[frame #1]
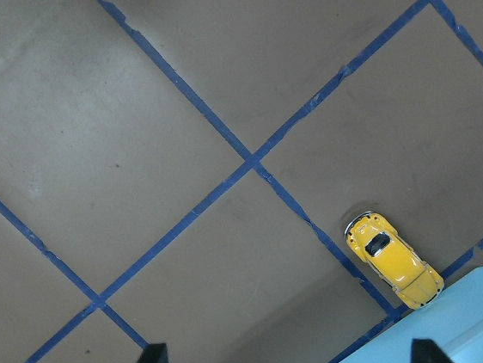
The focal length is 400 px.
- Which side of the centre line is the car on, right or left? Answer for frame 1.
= right
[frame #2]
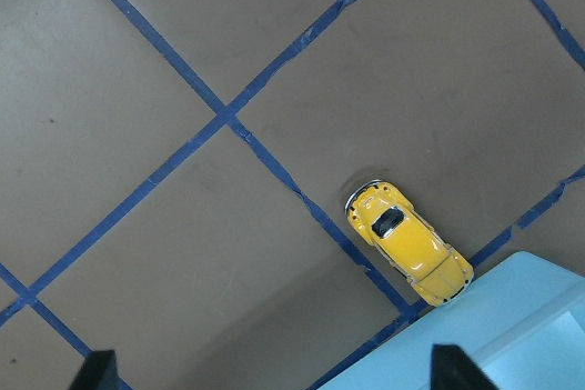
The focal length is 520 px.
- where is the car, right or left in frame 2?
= right
